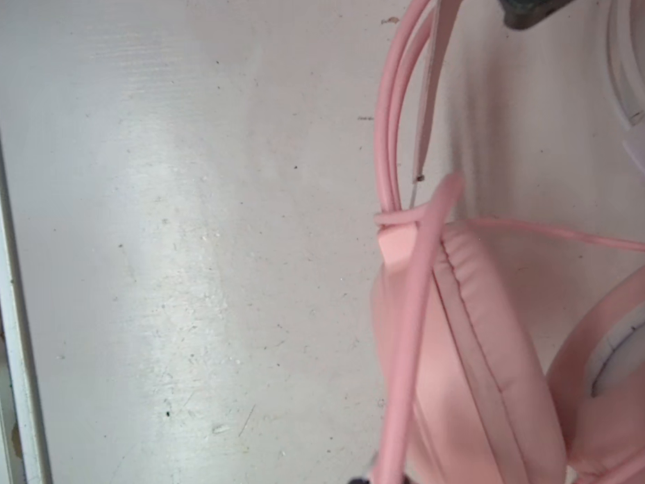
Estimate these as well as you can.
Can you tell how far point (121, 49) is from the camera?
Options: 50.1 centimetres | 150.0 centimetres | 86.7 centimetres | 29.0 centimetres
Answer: 29.0 centimetres
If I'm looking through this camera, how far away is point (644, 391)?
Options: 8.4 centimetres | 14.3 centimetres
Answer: 14.3 centimetres
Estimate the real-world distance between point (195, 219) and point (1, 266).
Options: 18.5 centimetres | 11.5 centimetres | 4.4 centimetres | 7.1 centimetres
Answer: 11.5 centimetres
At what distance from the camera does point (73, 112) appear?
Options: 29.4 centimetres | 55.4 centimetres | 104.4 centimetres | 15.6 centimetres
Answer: 29.4 centimetres
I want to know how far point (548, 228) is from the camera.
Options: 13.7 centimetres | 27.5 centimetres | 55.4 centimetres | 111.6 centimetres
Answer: 27.5 centimetres
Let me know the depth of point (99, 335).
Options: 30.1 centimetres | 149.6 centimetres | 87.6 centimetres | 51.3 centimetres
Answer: 30.1 centimetres
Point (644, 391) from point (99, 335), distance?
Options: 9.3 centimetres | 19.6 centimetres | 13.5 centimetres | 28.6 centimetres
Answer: 28.6 centimetres
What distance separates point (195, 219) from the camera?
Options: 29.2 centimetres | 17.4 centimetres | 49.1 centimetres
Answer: 29.2 centimetres
